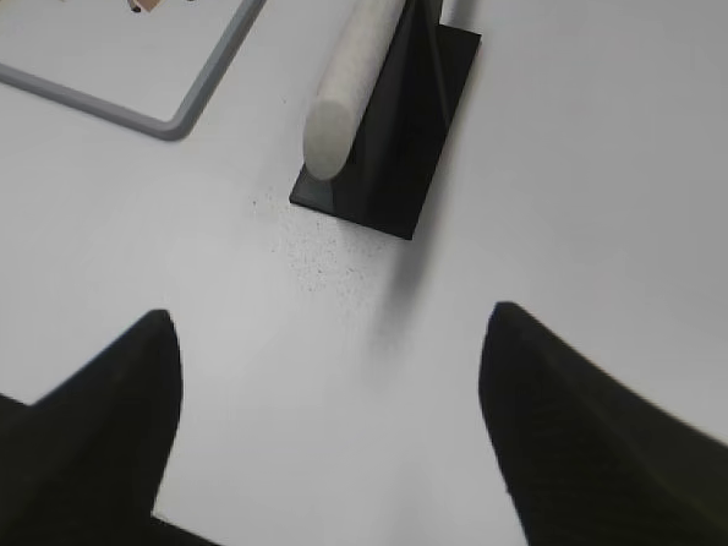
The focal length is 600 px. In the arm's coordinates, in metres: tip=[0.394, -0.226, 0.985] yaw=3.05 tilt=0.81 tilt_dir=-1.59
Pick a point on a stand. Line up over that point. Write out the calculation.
Stand: pixel (378, 191)
Going straight down, the gripper lands at: (356, 428)
Gap right in the picture: about 0.017 m
Gap up in the picture: about 0.134 m
Picture right, in the arm's axes = (cos(yaw), sin(yaw)) = (cos(3.05), sin(3.05)) = (-0.996, 0.091)
Picture up, in the arm's axes = (-sin(yaw), cos(yaw)) = (-0.091, -0.996)
Move = gap right * picture right + gap up * picture up = 0.017 * (-0.996, 0.091) + 0.134 * (-0.091, -0.996) = (-0.029, -0.132) m
Goal = tip + move = (0.394, -0.226) + (-0.029, -0.132) = (0.365, -0.358) m
Length of the move = sqrt((-0.029)^2 + (-0.132)^2) = 0.135 m
Lined up before moving (within 0.02 m)? 0.135 >= 0.02, so no
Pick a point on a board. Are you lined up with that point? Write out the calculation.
Board: pixel (131, 43)
Going straight down, the gripper lands at: (356, 428)
Gap right in the picture: about -0.145 m
Gap up in the picture: about 0.250 m
Picture right, in the arm's axes = (cos(yaw), sin(yaw)) = (cos(3.05), sin(3.05)) = (-0.996, 0.091)
Picture up, in the arm's axes = (-sin(yaw), cos(yaw)) = (-0.091, -0.996)
Move = gap right * picture right + gap up * picture up = -0.145 * (-0.996, 0.091) + 0.250 * (-0.091, -0.996) = (0.122, -0.262) m
Goal = tip + move = (0.394, -0.226) + (0.122, -0.262) = (0.516, -0.488) m
Length of the move = sqrt(0.122^2 + (-0.262)^2) = 0.289 m
Lined up (within 0.02 m)? 0.289 >= 0.02, so no
